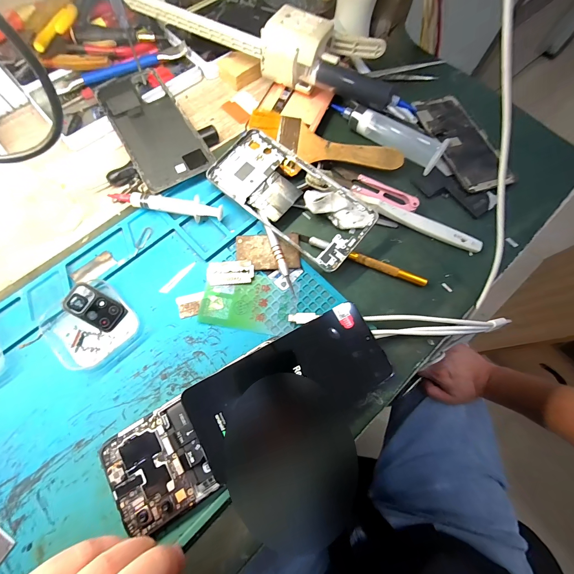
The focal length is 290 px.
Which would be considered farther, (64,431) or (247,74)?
(247,74)

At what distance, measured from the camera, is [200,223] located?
28.7 cm

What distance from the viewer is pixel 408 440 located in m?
0.478

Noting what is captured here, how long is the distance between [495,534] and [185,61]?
75.0cm

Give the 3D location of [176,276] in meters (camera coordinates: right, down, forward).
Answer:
(-0.103, -0.010, 0.269)

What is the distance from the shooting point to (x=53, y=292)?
0.258 meters

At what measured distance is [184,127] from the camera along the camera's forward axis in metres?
0.310

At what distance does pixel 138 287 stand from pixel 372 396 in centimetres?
22.8

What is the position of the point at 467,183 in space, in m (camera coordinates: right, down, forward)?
(0.192, -0.110, 0.305)

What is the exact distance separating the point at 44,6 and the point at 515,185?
581mm

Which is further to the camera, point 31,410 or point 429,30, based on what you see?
point 429,30

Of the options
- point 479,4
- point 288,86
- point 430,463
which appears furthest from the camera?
point 479,4

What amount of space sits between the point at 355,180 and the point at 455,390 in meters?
0.366

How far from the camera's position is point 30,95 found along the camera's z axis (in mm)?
325

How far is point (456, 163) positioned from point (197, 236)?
0.984 feet

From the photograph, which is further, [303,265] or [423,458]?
[423,458]

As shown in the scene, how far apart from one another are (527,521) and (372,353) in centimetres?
121.3

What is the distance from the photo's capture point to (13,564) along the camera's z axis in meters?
0.195

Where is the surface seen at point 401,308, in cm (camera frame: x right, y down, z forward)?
(10.6, 2.0, 26.8)

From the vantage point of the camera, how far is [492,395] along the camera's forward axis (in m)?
0.442

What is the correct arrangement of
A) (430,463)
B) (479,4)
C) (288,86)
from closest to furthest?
(288,86), (430,463), (479,4)

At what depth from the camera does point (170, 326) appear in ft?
0.828

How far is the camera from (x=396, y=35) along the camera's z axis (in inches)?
14.85
